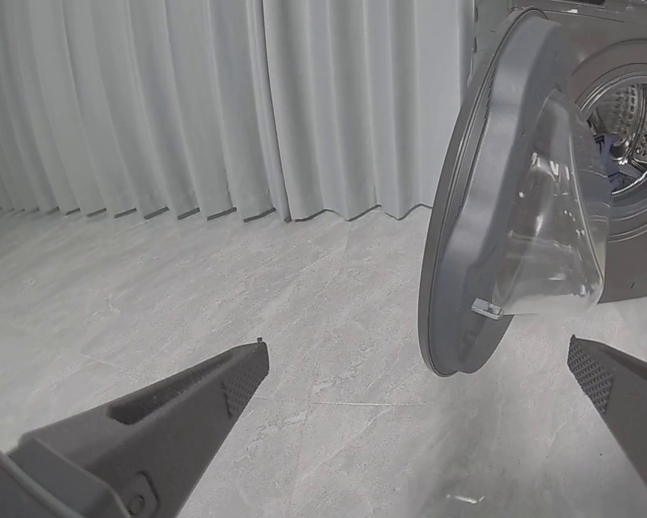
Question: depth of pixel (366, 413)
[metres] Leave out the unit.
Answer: 0.655

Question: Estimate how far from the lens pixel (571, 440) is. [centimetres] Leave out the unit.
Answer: 47.9

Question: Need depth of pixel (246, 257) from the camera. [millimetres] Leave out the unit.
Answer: 1158

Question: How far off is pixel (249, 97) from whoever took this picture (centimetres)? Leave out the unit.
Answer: 105.3

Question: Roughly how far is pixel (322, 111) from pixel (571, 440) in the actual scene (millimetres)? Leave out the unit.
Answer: 1132

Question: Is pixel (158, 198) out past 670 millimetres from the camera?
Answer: Yes.

